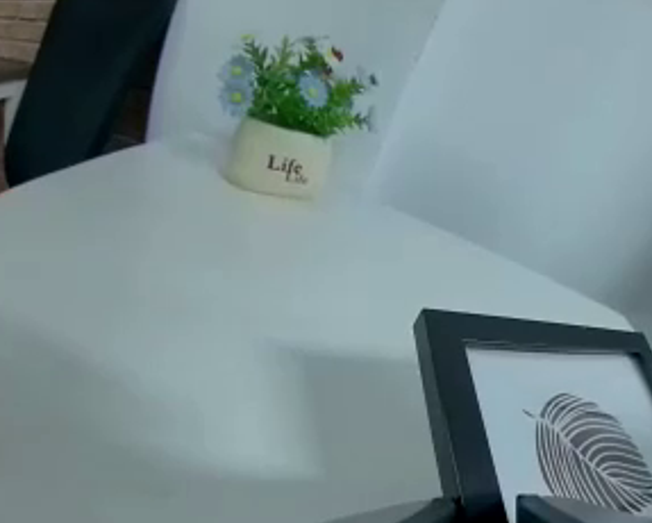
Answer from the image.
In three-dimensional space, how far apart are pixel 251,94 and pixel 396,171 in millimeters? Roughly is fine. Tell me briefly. Straight line: 339 millimetres.
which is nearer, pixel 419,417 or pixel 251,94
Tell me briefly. Pixel 419,417 is in front.
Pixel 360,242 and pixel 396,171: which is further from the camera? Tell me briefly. My answer is pixel 396,171.
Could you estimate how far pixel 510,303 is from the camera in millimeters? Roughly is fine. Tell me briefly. 362 millimetres.
